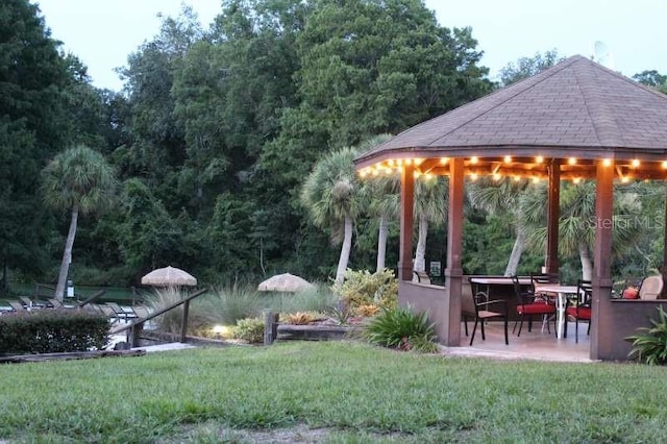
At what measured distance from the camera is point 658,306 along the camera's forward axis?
9844 millimetres

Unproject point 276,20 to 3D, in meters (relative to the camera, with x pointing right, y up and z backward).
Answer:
(-2.73, 9.68, -38.44)

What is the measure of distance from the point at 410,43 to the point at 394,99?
3373 mm

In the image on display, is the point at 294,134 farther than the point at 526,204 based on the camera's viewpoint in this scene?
Yes

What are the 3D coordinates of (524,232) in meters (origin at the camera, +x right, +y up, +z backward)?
(5.03, -0.29, -21.06)

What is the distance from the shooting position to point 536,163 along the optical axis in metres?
12.9

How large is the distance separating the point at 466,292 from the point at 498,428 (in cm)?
626

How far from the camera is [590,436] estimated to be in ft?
17.4

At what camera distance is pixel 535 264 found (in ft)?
94.1

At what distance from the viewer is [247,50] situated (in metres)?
36.8

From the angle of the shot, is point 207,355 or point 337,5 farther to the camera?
point 337,5

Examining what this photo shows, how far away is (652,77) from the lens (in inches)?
1613

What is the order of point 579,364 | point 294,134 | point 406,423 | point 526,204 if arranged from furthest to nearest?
point 294,134
point 526,204
point 579,364
point 406,423

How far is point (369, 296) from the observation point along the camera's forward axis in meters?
14.7

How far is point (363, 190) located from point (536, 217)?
233 inches

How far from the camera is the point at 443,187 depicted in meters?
23.0

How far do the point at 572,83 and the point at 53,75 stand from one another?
2673 centimetres

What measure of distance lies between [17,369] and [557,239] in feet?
29.3

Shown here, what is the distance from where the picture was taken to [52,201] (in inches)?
1215

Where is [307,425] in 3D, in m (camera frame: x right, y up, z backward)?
(-0.18, -1.43, -5.63)

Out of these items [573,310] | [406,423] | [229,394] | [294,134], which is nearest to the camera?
[406,423]

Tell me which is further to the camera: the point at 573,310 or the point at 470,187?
the point at 470,187

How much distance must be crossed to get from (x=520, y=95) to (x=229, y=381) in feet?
21.0
